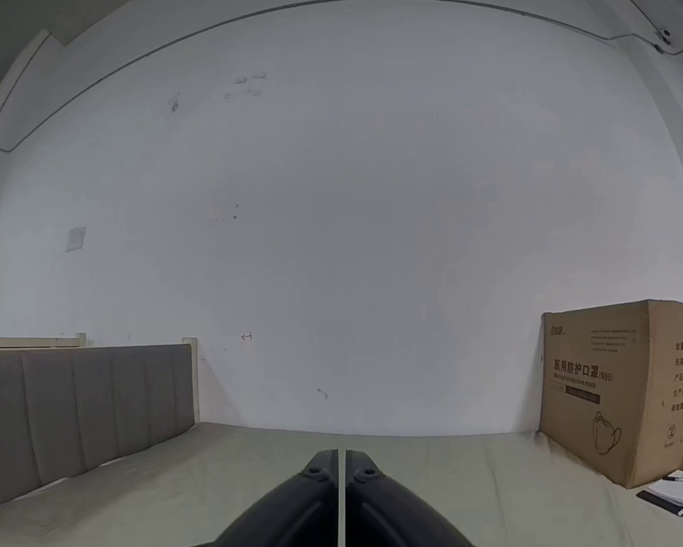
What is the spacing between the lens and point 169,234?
55.32 inches

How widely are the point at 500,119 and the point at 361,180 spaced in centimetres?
78.7

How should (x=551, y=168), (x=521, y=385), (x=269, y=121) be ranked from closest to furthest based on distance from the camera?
1. (x=521, y=385)
2. (x=551, y=168)
3. (x=269, y=121)

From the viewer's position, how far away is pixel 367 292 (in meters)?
1.202

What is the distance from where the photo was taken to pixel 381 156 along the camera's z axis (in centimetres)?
131.4

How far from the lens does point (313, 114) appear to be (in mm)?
1416

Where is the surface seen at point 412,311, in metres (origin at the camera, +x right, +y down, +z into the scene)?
(0.280, 0.145, 1.162)

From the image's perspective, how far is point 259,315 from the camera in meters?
1.250

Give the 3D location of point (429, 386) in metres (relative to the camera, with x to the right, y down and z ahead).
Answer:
(0.346, 0.437, 1.093)

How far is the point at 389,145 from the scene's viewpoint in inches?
51.97

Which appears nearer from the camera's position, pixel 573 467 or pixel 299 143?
pixel 573 467

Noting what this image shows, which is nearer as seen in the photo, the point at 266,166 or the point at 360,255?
the point at 360,255

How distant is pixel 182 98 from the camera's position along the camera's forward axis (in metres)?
1.612

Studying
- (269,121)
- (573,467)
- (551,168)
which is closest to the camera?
(573,467)

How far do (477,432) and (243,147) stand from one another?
170.8cm

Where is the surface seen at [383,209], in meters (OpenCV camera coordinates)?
(0.174, -0.275, 1.262)

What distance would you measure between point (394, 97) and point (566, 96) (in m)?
1.022

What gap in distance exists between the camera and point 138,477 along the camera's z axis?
0.568 meters

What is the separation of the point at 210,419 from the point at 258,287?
65.3 cm

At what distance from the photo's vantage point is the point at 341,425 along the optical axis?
43.65 inches

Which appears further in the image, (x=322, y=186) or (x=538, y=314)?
(x=322, y=186)

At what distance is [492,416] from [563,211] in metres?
0.975

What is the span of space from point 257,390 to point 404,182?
1.096 m
